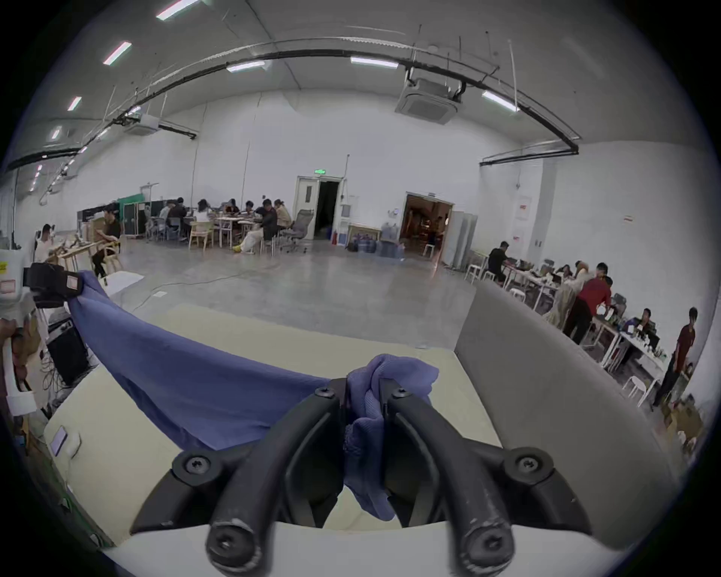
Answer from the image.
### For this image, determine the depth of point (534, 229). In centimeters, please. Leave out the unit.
519.5

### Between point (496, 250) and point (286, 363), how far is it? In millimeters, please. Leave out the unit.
5142

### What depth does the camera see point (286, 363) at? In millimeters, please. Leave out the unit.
956

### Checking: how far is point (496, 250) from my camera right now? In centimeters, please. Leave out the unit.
439.0

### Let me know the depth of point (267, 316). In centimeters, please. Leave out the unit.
225.2

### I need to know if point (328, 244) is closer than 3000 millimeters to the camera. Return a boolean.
false

